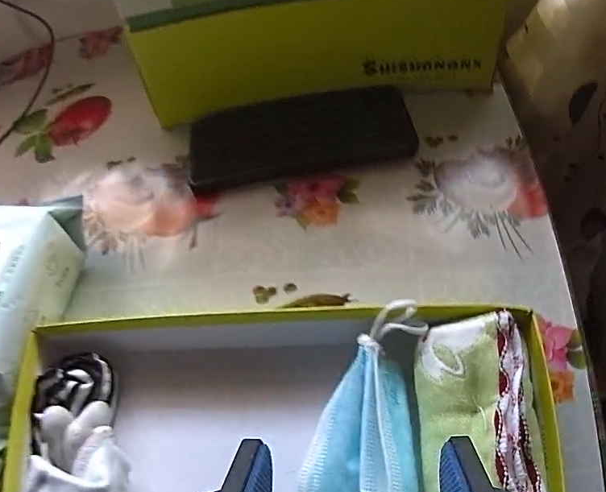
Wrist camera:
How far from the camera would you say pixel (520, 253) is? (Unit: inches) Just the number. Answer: 11.3
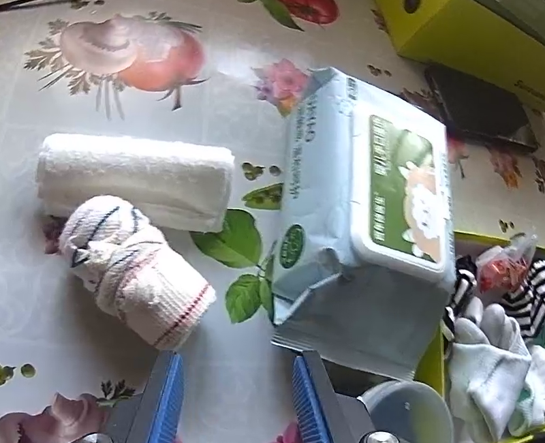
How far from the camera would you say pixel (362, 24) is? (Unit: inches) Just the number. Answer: 14.6
